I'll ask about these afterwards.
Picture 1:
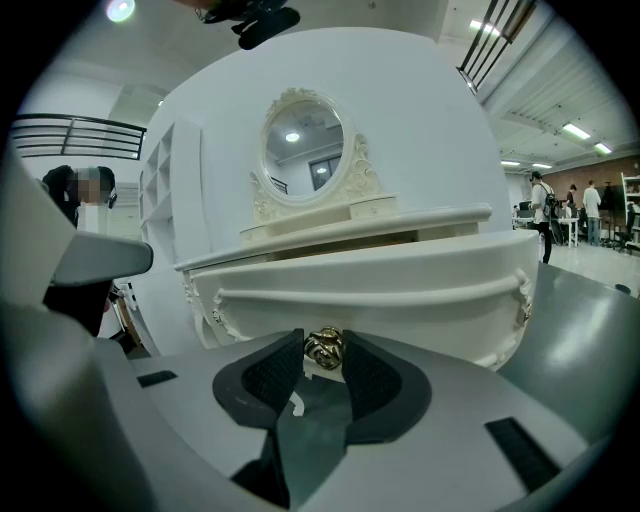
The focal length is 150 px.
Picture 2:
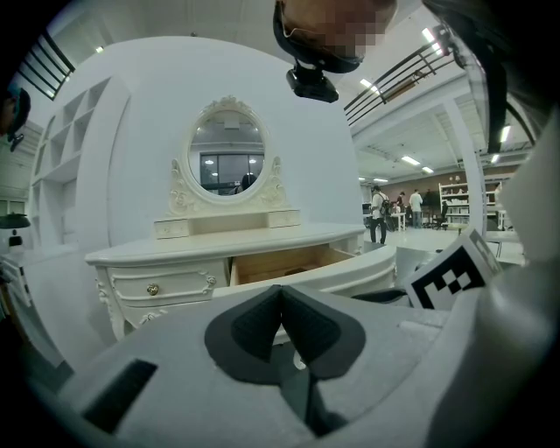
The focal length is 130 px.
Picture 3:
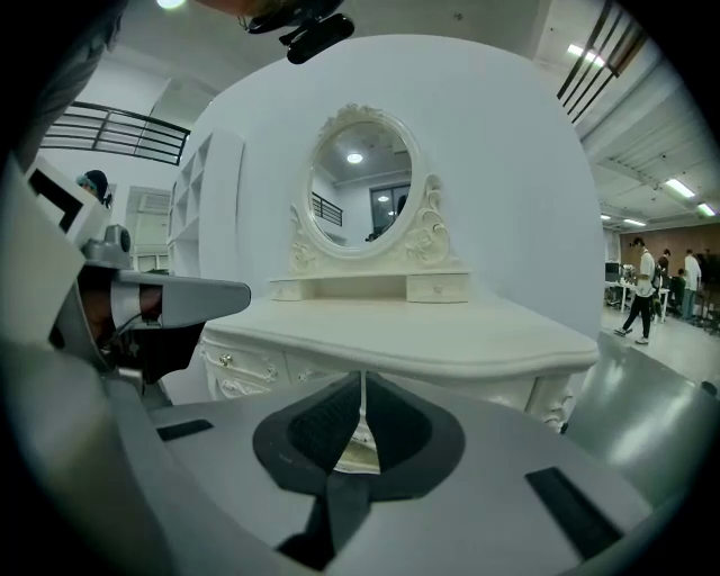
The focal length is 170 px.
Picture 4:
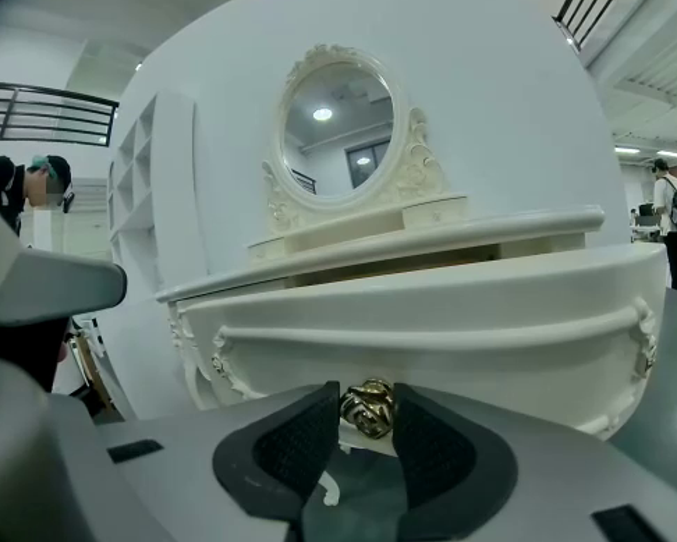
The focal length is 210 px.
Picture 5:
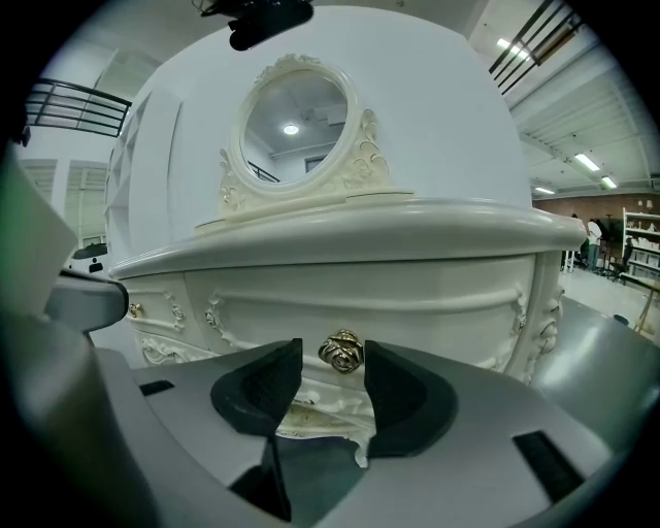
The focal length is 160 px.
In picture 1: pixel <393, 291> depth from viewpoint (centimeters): 8.5
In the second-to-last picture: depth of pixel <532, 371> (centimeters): 6.0
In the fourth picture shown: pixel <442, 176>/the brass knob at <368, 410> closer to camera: brass knob at <368, 410>
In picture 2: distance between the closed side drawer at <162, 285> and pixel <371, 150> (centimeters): 507.2
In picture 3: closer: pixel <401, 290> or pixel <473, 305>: pixel <473, 305>
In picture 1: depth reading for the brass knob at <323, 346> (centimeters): 9.5
